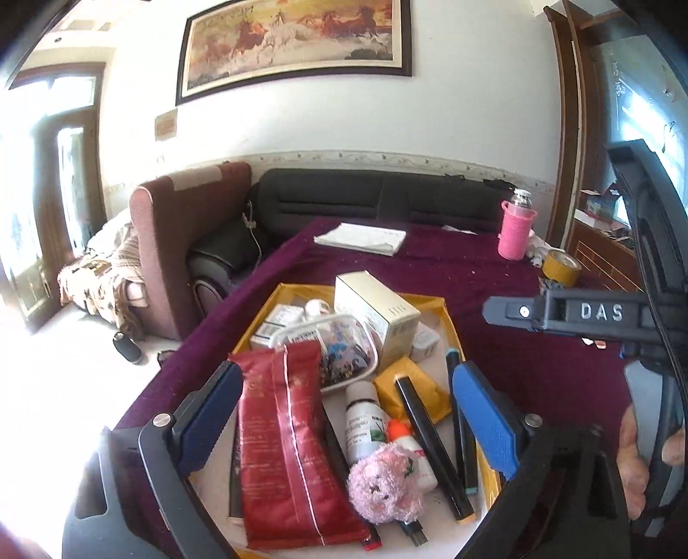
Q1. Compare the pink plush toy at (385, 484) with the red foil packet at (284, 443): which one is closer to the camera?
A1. The pink plush toy.

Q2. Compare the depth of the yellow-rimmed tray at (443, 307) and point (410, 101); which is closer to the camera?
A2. The yellow-rimmed tray at (443, 307).

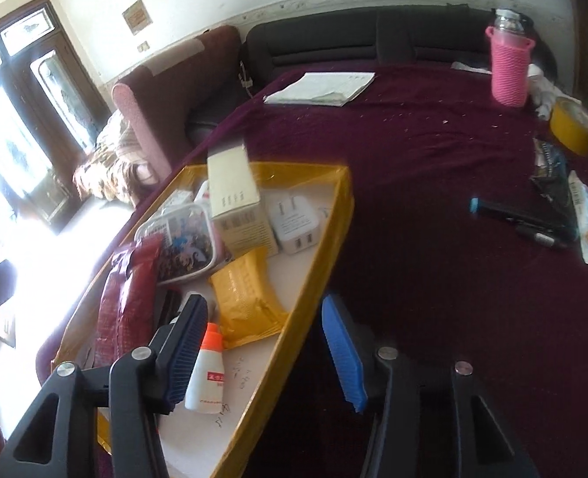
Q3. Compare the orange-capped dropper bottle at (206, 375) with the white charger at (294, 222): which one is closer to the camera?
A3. The orange-capped dropper bottle.

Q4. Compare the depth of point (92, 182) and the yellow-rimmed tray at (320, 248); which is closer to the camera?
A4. The yellow-rimmed tray at (320, 248).

